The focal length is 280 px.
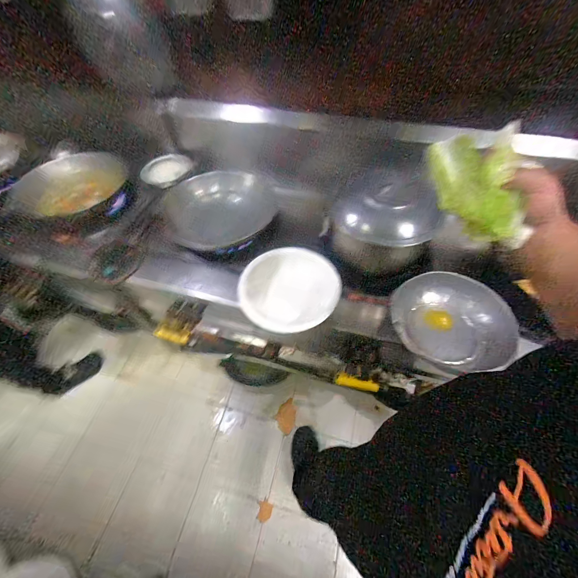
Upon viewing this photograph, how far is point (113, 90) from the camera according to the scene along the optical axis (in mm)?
930

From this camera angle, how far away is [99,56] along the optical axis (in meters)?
0.842

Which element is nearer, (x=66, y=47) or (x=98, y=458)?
(x=66, y=47)

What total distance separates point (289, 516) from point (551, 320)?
3.737 feet

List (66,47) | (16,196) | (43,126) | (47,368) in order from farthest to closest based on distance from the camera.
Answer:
(47,368)
(43,126)
(16,196)
(66,47)

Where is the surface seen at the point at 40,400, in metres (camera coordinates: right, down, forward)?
(-1.169, 0.527, 1.318)

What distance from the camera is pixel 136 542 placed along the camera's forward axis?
39.92 inches

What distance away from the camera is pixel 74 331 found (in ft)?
4.545

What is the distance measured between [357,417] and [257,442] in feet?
1.519

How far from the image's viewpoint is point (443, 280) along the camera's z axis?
71.3 cm

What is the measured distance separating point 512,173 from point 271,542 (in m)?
1.376

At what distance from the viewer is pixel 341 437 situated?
4.060 ft

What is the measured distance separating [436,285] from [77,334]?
1.601m

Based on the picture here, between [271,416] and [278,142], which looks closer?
[278,142]

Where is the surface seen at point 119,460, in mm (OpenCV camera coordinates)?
(-867, 876, 1432)

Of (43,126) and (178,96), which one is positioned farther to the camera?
(43,126)

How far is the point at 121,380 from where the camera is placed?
4.970 feet

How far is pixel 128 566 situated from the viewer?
94.6 centimetres

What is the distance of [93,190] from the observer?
0.992 metres

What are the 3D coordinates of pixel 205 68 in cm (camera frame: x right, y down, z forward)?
(-23.0, -60.9, 77.3)

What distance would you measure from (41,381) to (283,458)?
119.3 cm

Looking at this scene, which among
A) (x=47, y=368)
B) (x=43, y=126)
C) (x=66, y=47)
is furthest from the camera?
(x=47, y=368)

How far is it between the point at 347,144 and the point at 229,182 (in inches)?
17.12
